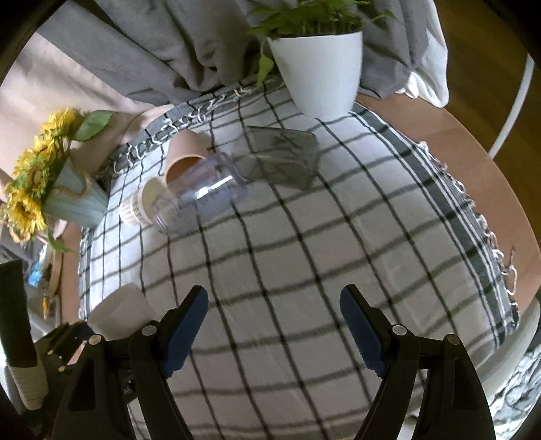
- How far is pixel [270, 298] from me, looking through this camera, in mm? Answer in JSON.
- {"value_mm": 214}
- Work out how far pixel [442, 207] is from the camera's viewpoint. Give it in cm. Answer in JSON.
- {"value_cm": 19.8}
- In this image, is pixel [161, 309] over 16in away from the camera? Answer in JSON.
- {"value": false}
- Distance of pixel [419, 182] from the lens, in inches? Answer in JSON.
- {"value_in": 8.6}
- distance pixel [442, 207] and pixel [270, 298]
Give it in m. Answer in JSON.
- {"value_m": 0.241}
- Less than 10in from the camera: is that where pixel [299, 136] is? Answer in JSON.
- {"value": true}
